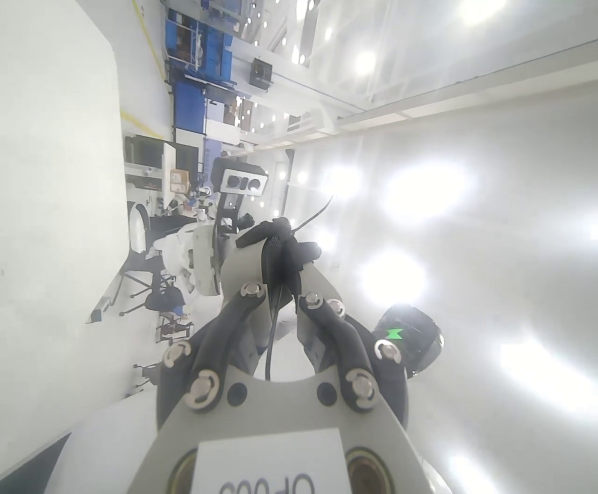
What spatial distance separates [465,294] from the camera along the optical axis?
3434 millimetres

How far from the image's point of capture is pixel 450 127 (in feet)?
12.594

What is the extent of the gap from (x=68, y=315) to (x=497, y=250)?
4617mm

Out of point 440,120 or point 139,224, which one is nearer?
point 139,224

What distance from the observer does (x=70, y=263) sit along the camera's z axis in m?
0.393

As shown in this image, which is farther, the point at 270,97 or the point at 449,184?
the point at 270,97

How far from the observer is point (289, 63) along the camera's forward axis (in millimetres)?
4503

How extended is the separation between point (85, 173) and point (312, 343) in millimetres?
588

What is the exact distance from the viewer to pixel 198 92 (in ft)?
17.027

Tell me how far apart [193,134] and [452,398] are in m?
7.892

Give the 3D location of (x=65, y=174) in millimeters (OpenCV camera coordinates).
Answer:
(-391, -124, 365)

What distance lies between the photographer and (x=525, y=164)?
3.103m

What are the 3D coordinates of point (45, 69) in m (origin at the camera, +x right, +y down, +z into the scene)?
(-0.361, -0.263, 0.309)

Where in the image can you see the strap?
(270, 349)

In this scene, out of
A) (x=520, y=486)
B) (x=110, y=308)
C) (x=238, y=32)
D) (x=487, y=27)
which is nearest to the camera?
(x=110, y=308)

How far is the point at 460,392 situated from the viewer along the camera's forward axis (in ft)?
10.957

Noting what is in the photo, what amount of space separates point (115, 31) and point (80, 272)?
129.78 inches

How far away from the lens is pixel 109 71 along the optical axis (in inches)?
20.22
